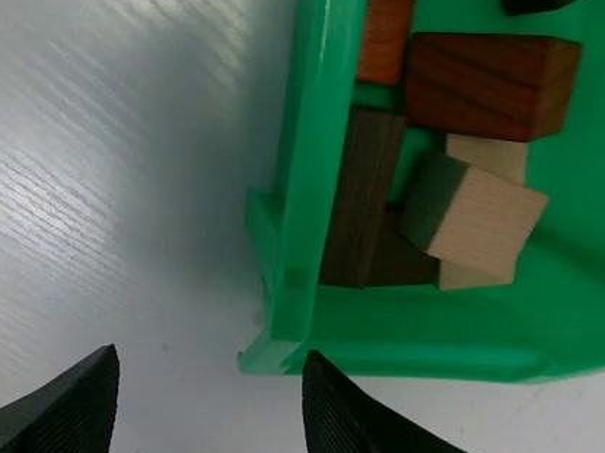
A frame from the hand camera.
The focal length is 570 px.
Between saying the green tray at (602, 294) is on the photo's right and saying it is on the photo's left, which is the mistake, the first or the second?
the second
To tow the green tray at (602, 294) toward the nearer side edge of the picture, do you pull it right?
yes
